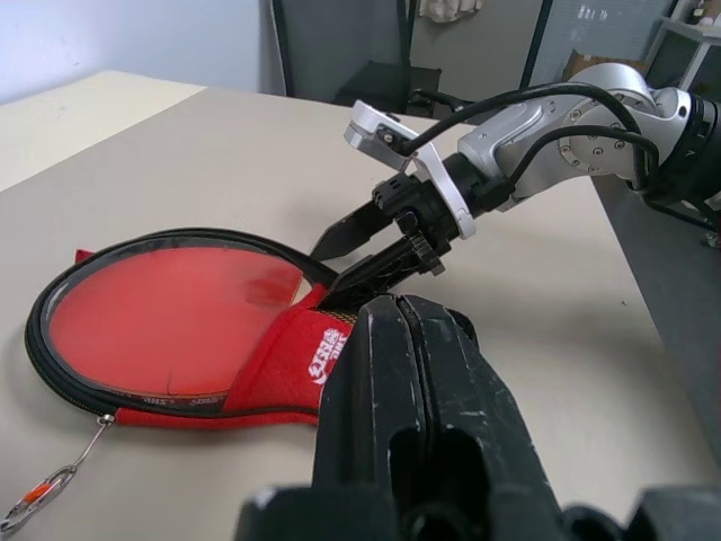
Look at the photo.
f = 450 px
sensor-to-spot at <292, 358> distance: 0.256 m.
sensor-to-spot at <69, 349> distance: 0.258 m.
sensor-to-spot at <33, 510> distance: 0.200 m.
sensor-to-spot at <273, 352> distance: 0.260 m.
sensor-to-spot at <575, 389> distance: 0.283 m.
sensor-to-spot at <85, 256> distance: 0.328 m.
